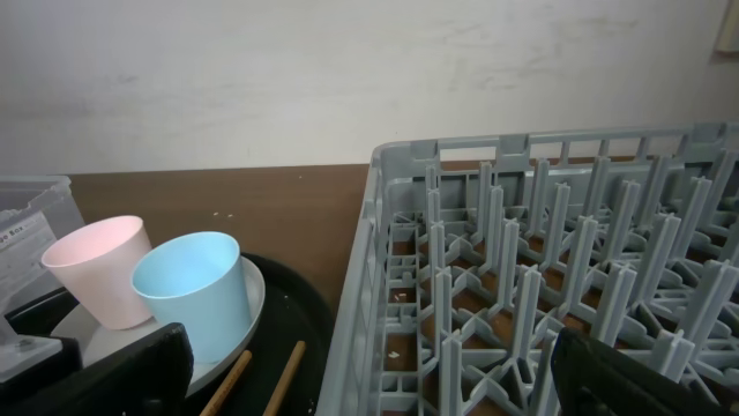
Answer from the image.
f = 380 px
Depth-wise, which is further back, the spot at (365, 20) or the spot at (81, 151)?
spot at (81, 151)
What's the depth of the spot at (589, 183) in this frame? In m, please.
0.378
Is the spot at (647, 183) set back farther from the camera than the spot at (276, 239)? True or false?
false
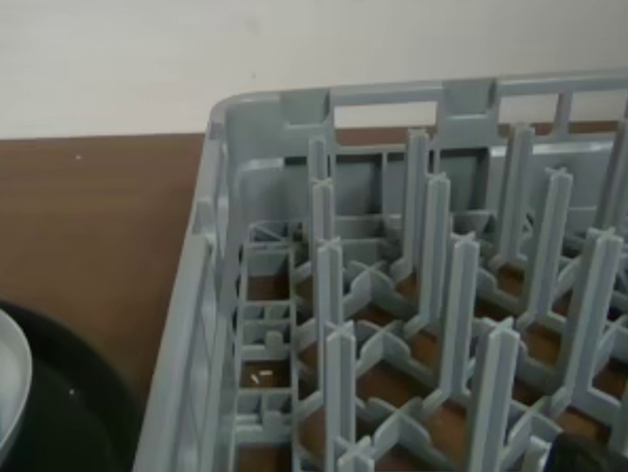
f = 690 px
Depth-wise, which is further back, the spot at (493, 85) or the spot at (275, 327)?
spot at (493, 85)
What's the depth of the spot at (311, 358) in this frame? In m, please.
0.346
Is the spot at (83, 255) set back farther from the camera than the spot at (155, 43)? True or false?
false
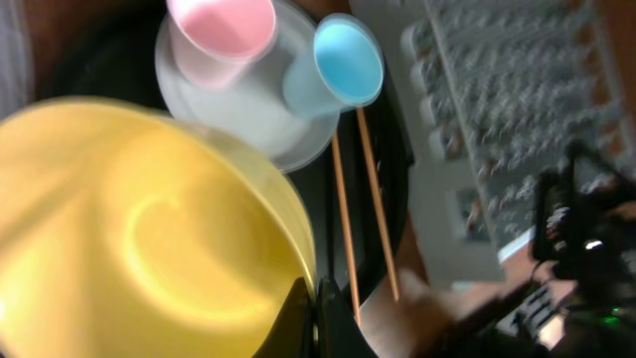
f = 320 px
Depth-wise, which is further back, the spot at (505, 140) or the spot at (24, 268)?
spot at (505, 140)
What's the depth of the spot at (532, 174) in this frame? In m, please.
0.532
Is the spot at (480, 180) set back farther from the camera than the spot at (520, 215)? True or false?
false
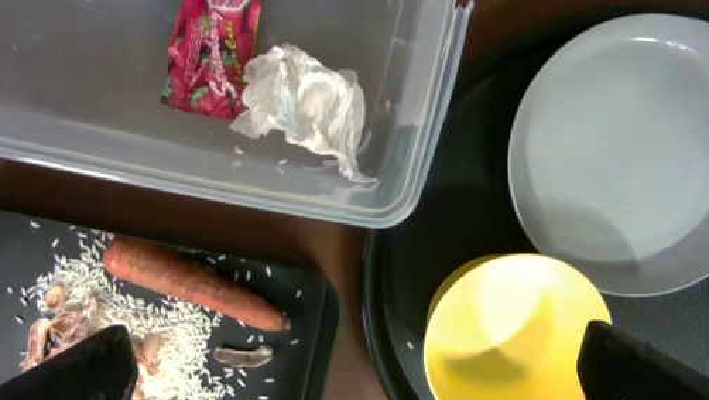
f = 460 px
What's the depth of the spot at (143, 137) in this frame? In m, please.
0.306
